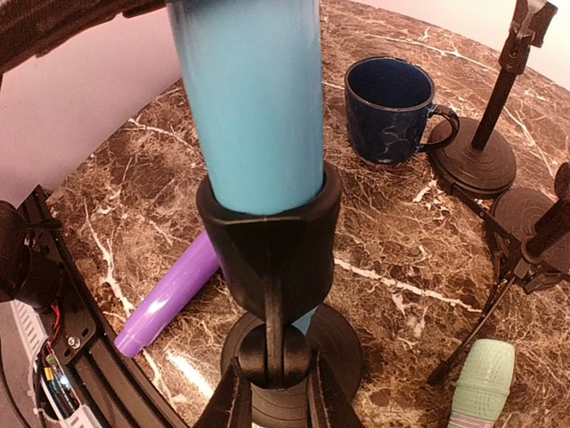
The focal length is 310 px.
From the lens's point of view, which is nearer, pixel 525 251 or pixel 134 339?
pixel 525 251

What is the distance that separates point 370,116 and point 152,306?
254mm

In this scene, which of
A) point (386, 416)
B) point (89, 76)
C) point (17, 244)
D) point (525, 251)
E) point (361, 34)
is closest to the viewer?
point (525, 251)

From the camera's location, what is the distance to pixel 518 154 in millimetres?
290

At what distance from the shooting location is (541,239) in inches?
6.49

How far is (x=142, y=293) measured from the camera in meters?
0.283

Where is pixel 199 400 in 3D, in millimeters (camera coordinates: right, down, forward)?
(-66, 160, 224)

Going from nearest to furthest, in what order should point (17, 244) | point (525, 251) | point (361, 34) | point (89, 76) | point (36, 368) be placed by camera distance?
1. point (525, 251)
2. point (17, 244)
3. point (36, 368)
4. point (89, 76)
5. point (361, 34)

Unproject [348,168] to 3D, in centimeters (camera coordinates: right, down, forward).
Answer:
(7.7, -5.0, 31.8)

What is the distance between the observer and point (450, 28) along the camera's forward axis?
1.519ft

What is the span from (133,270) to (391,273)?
259 mm

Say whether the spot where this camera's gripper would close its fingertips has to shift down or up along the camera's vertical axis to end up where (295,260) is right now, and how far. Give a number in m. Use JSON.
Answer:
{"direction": "up", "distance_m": 0.039}

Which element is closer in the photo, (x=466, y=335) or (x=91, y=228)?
(x=466, y=335)

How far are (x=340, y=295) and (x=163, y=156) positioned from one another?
0.915 ft

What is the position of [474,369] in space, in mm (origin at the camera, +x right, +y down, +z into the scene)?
(146, 114, 173)

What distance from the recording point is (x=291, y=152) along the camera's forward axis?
0.219 ft

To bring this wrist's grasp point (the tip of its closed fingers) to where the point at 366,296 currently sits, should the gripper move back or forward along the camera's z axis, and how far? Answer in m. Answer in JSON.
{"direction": "forward", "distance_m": 0.155}

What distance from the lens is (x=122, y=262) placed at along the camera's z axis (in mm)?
306

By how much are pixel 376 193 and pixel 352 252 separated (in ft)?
0.230

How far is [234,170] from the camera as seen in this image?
0.069 metres

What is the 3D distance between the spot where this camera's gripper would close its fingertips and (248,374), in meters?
0.019

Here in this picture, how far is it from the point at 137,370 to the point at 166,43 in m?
0.502

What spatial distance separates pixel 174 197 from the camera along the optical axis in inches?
13.31

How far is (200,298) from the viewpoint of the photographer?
0.892 feet

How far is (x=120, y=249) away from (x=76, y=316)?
9.4cm

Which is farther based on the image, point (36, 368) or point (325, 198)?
point (36, 368)

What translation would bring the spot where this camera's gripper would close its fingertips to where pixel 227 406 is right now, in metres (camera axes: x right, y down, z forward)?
(-0.012, -0.006, -0.030)
